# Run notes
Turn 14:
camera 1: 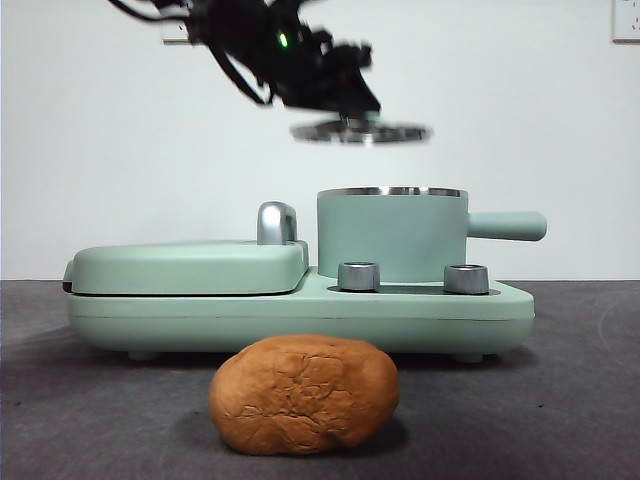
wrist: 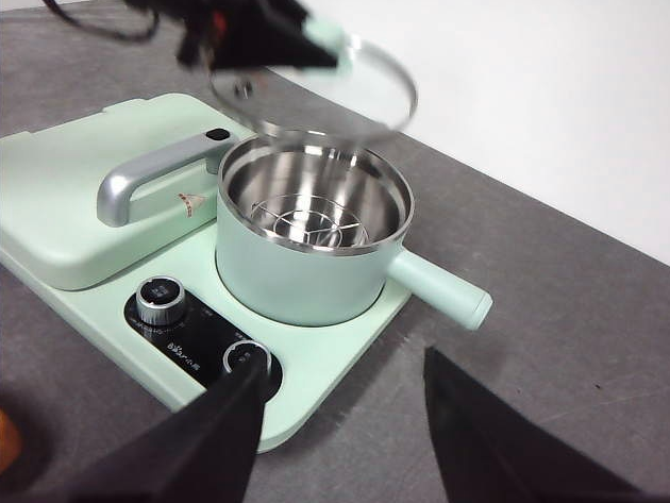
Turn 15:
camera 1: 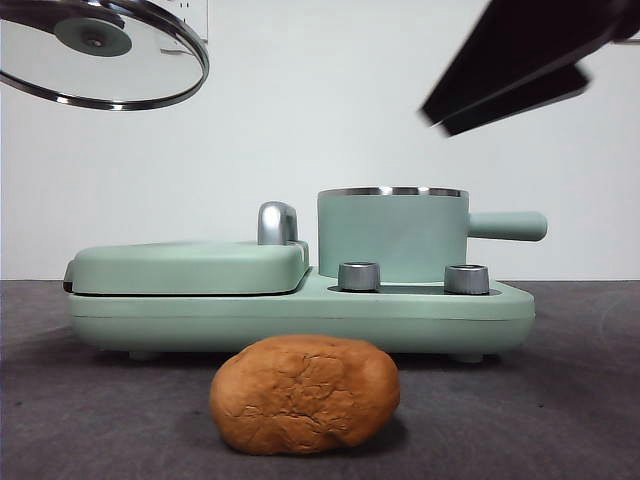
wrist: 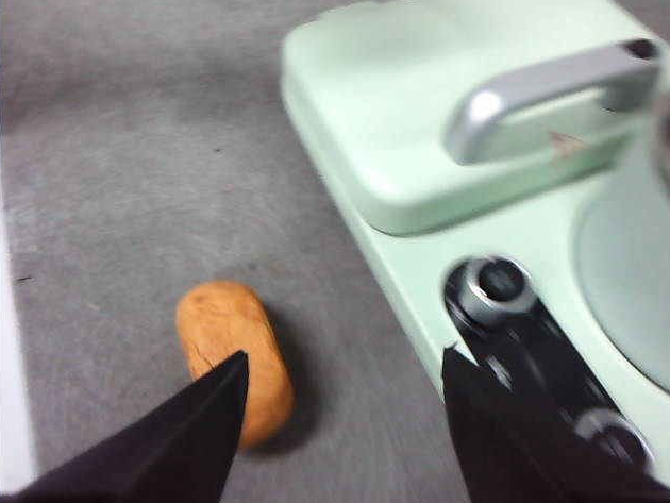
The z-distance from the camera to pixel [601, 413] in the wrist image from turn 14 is 447mm.
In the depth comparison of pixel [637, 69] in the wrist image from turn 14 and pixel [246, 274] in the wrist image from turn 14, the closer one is pixel [246, 274] in the wrist image from turn 14.
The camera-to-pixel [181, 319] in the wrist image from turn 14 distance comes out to 362mm.
